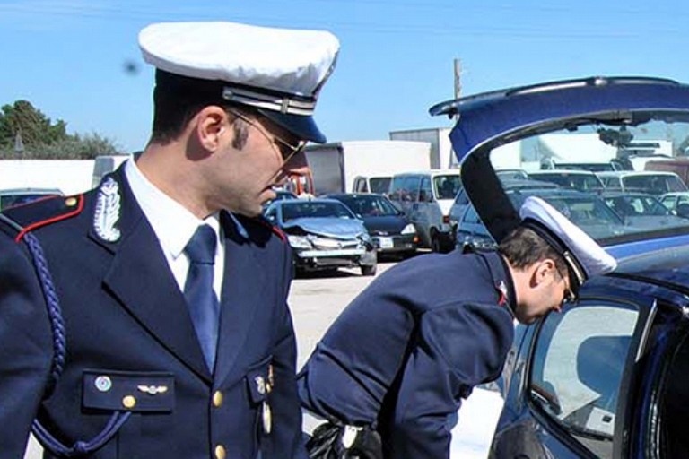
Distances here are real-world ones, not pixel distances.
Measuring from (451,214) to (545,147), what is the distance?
12464 millimetres

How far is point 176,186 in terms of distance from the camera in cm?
151

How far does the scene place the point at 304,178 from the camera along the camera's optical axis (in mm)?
2012

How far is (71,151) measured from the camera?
54.2m

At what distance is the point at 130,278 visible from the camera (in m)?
1.42

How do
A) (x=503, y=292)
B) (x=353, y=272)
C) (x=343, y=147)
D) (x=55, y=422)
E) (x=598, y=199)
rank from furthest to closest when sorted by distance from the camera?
(x=343, y=147) → (x=353, y=272) → (x=598, y=199) → (x=503, y=292) → (x=55, y=422)

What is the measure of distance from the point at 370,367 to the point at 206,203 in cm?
110

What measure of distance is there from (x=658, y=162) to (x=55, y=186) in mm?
32257

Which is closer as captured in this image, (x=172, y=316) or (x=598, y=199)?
(x=172, y=316)

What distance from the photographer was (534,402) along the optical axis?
2.94m

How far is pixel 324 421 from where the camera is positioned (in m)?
2.67

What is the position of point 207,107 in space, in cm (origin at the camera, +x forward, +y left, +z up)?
(148, 25, 22)

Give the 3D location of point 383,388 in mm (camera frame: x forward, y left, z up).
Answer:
(2479, -120, -491)

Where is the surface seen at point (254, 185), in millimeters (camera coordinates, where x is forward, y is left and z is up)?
(1530, 171, 84)

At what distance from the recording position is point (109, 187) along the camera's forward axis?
1541 millimetres

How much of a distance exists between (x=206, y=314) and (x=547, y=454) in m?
1.53

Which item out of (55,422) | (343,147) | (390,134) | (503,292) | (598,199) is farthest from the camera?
(390,134)

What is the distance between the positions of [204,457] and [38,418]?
0.99ft

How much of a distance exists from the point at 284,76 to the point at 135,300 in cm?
49

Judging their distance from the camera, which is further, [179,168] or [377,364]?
[377,364]

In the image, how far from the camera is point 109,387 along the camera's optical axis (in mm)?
1392

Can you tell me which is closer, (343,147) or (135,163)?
(135,163)

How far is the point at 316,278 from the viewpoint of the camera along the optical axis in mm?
14625
